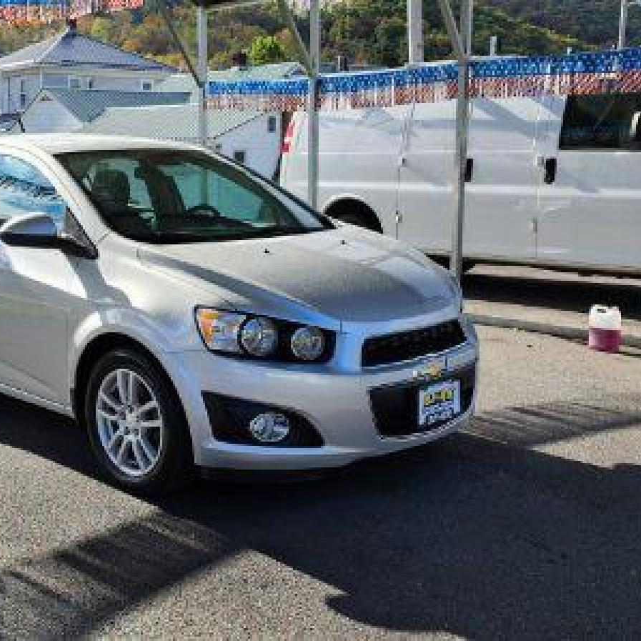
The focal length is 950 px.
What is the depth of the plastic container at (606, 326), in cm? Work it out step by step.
Endpoints: (604, 305), (604, 352)
Real size ≈ 34.8 cm
Size in the image = 352 - 305 = 47 px
Depth = focal length · real size / size in the image = 950 · 34.8 / 47 = 703.4 cm
